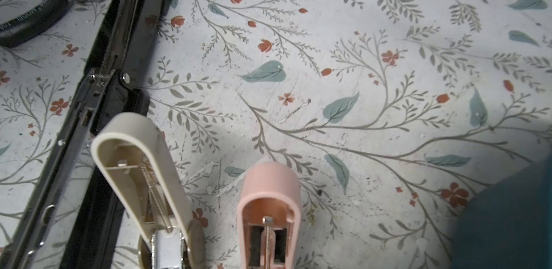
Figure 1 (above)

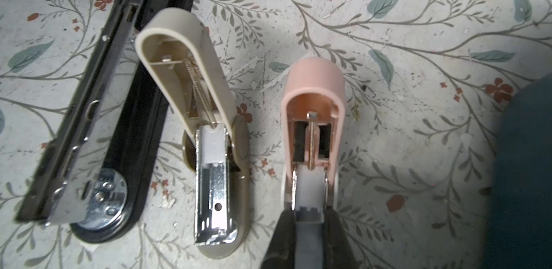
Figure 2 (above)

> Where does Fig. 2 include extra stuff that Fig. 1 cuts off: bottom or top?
bottom
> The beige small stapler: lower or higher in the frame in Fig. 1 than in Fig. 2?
lower
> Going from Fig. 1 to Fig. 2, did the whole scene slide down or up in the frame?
up
